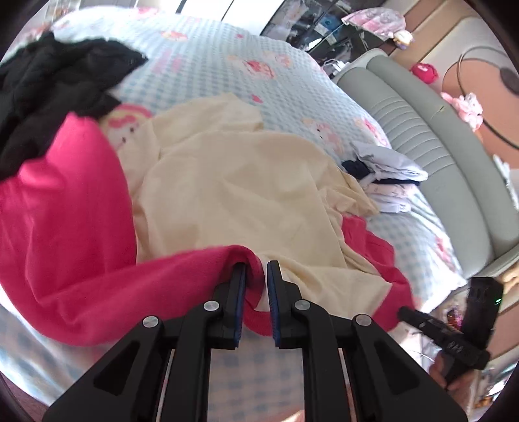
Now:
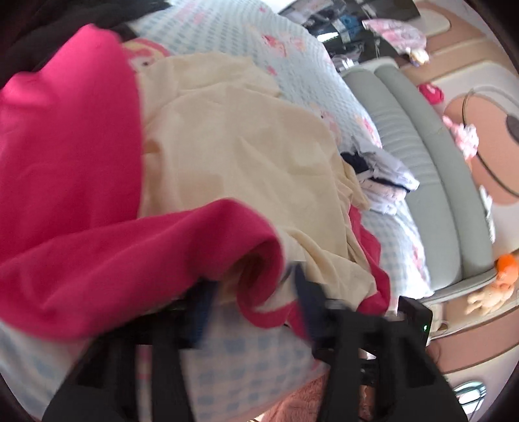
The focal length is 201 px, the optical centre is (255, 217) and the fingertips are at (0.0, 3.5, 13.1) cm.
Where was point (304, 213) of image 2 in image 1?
[295, 236]
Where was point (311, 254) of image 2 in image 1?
[295, 272]
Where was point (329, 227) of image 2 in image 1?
[321, 243]
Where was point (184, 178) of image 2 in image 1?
[168, 230]
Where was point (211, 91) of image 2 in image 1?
[186, 146]
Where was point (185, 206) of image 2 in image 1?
[170, 253]
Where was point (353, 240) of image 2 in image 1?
[348, 251]
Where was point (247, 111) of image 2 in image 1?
[225, 154]
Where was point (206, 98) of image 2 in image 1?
[182, 155]
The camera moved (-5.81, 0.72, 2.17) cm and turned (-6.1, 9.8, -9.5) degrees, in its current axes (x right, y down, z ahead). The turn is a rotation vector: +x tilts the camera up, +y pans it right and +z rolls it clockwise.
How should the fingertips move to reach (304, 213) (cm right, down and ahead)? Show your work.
Match in image 1: (295, 236)
Lens distortion: small
With the camera's turn undone = (295, 236) rotated by (6.1, -9.8, 9.5) degrees = (258, 218)
Disparity in x = 258 - 304 = -46 px
Pixels from centre = 258 - 255 = 3 px
Depth = (focal length × move right - pixels from centre × move ahead) / disparity = (201 × (-5.81) - 3 × 2.17) / (-46) = (-1167.81 - 6.51) / (-46) = -1174.32 / (-46) = 25.5 cm
Right of the camera ≈ 6.4 cm
Down from the camera ≈ -0.5 cm
From the fingertips = (right, down, depth) - fingertips = (6.4, -0.5, 25.5) - (0.0, 3.5, 13.1) = (6.4, -4.0, 12.4) cm
Between the fingers? no
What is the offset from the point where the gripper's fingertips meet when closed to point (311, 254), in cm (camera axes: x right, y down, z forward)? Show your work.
Match in image 1: (295, 272)
Lens distortion: small
With the camera's turn undone = (295, 272) rotated by (6.1, -9.8, 9.5) degrees = (252, 252)
Disparity in x = 252 - 311 = -59 px
Pixels from centre = 252 - 255 = -3 px
Depth = (focal length × move right - pixels from centre × move ahead) / disparity = (201 × (-5.81) - (-3) × 2.17) / (-59) = (-1167.81 - (-6.51)) / (-59) = -1161.3 / (-59) = 19.7 cm
Right of the camera ≈ 5.7 cm
Down from the camera ≈ 3.7 cm
From the fingertips = (right, down, depth) - fingertips = (5.7, 3.7, 19.7) - (0.0, 3.5, 13.1) = (5.7, 0.2, 6.6) cm
Between the fingers? no
